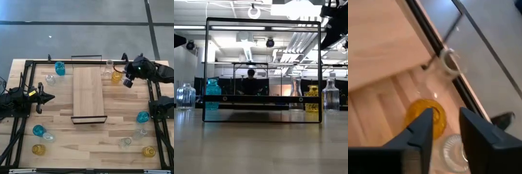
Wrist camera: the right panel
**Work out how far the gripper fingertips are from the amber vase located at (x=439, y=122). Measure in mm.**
145 millimeters

